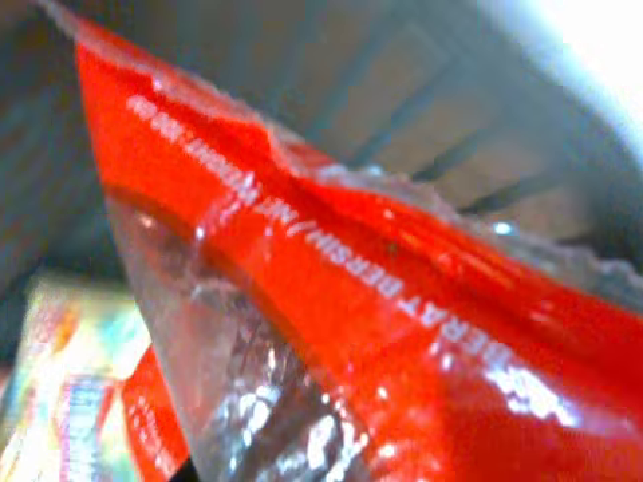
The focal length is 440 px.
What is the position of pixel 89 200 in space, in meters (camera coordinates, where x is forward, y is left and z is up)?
(0.322, 0.176, 0.031)

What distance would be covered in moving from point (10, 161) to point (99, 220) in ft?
0.41

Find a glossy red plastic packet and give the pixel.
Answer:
(440, 348)

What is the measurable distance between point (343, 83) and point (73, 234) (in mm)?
240

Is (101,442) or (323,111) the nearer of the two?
(323,111)

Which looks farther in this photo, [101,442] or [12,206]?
[101,442]

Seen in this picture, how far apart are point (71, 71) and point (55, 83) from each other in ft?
0.03

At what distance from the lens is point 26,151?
0.755 feet

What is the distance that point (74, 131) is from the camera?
0.25 meters

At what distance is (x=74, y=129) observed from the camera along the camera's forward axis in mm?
250

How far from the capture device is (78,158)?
275mm

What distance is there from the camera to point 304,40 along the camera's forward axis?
0.768 ft

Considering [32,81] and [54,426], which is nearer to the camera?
[32,81]

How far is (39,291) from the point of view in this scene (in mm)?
313

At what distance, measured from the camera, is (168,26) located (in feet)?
0.80

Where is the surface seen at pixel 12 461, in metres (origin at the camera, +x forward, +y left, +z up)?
(0.280, 0.206, -0.147)

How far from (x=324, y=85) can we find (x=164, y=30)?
0.10 meters

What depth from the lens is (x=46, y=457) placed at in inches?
11.20
